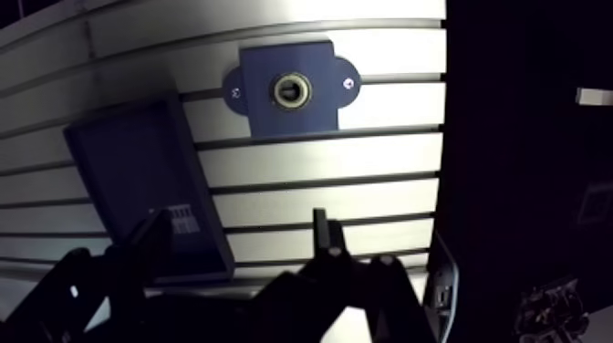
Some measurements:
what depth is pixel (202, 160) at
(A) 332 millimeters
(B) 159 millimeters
(A)

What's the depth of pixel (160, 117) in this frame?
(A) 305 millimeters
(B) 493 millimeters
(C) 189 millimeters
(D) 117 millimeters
(A)

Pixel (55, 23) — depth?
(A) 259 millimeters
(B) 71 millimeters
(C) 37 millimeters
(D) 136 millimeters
(A)

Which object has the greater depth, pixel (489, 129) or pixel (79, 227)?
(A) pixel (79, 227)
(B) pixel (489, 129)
(B)

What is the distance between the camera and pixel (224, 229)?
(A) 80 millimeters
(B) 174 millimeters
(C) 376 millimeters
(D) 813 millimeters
(C)

